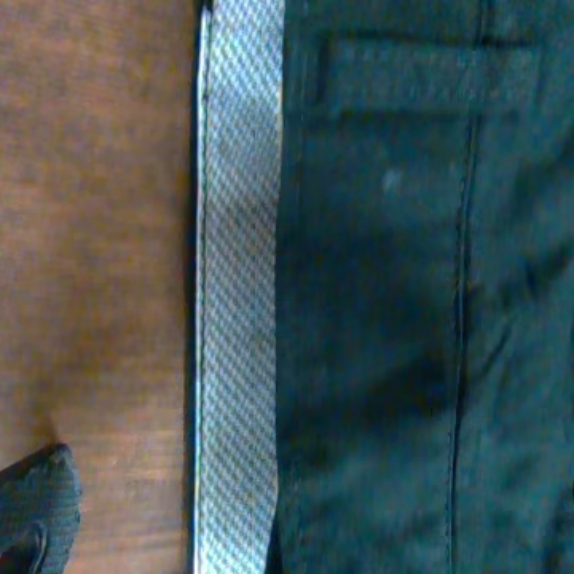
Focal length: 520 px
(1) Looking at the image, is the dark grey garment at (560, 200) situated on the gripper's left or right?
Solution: Hmm, right.
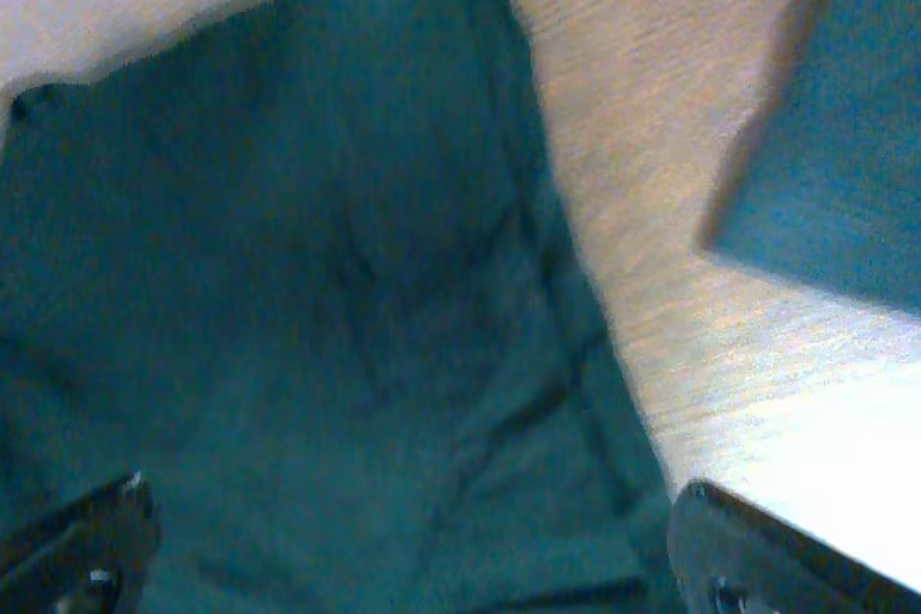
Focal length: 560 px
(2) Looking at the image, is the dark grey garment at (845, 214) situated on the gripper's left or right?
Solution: Hmm, right.
